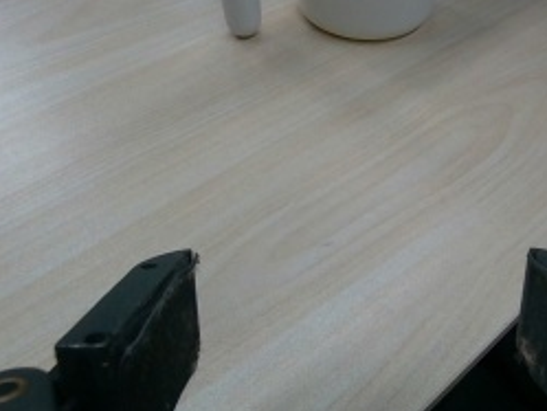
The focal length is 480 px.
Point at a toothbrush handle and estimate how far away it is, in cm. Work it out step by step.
Pixel: (238, 7)
Endpoints: (226, 10), (260, 6)
Size in pixels = √((260 - 226)² + (10 - 6)²) = 34 px
Physical size ≈ 1.6 cm
Depth = focal length · physical size / size in pixels = 480 · 1.6 / 34 = 22.6 cm
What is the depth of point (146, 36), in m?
0.235
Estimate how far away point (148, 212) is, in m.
0.168
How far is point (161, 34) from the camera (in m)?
0.236
